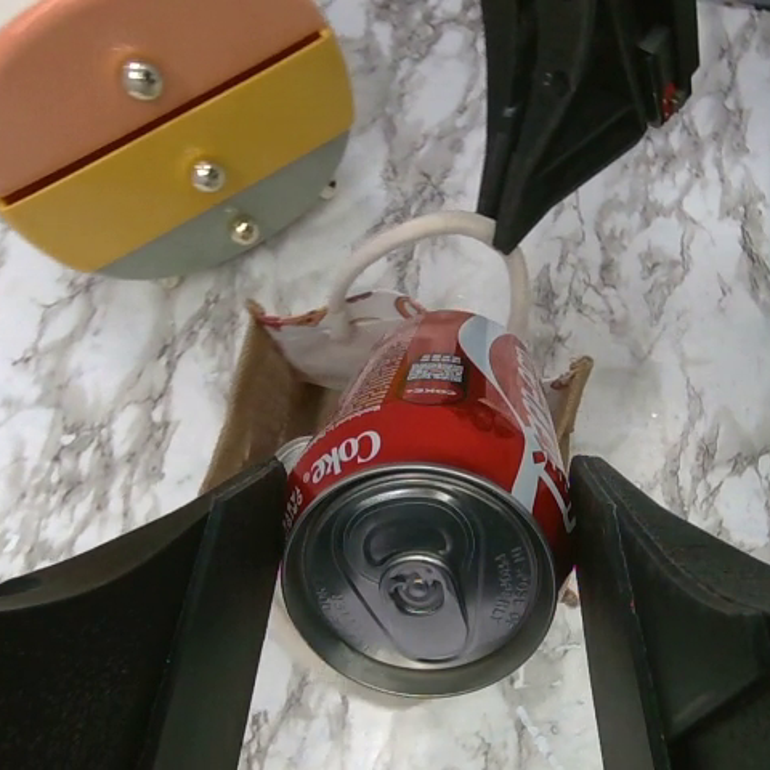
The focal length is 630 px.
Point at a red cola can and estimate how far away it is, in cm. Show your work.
Location: (427, 562)
Opposite edges: (289, 497), (568, 508)
Size in the image = √((568 − 289)² + (508 − 497)²) = 279 px
Actual size ≈ 5.6 cm
Distance from the camera = focal length × actual size ÷ size in the image = 630 × 5.6 ÷ 279 = 12.6 cm
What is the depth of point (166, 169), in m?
0.386
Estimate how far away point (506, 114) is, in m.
0.244
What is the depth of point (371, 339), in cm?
40.0
